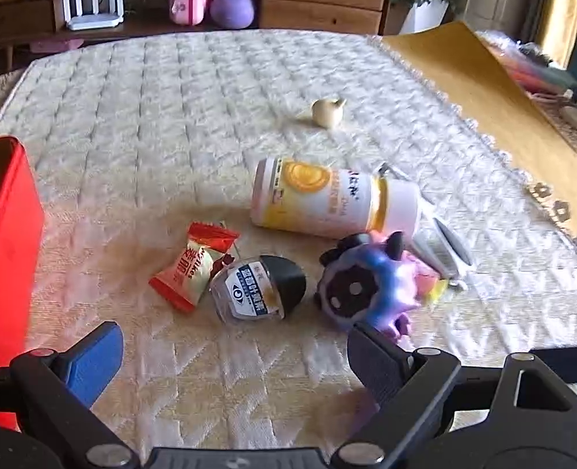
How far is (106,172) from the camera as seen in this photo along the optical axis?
0.31 meters

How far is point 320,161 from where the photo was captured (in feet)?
1.18

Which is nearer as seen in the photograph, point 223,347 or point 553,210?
point 223,347

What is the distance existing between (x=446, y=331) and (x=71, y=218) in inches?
10.09

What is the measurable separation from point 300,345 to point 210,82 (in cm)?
33.1

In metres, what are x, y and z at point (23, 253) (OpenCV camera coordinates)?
(-0.150, 0.012, 0.213)

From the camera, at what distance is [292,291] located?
0.24 m

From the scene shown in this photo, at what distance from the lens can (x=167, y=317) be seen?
0.745ft

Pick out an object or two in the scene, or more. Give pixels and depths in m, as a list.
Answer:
- bottle [321, 199]: 0.261 m
- candy [192, 268]: 0.235 m
- red box [11, 210]: 0.197 m
- purple toy [362, 285]: 0.208 m
- bench [183, 118]: 0.386 m

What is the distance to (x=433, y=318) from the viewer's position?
0.25m

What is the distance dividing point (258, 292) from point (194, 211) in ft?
0.31

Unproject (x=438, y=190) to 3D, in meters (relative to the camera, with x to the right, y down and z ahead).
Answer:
(0.130, -0.037, 0.355)

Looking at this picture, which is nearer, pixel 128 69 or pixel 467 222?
pixel 467 222

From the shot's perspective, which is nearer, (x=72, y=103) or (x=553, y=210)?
(x=553, y=210)

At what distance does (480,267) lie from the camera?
0.959ft

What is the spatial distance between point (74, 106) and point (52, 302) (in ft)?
0.83

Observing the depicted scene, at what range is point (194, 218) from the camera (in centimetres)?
28.8

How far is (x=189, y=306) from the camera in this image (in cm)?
23.3
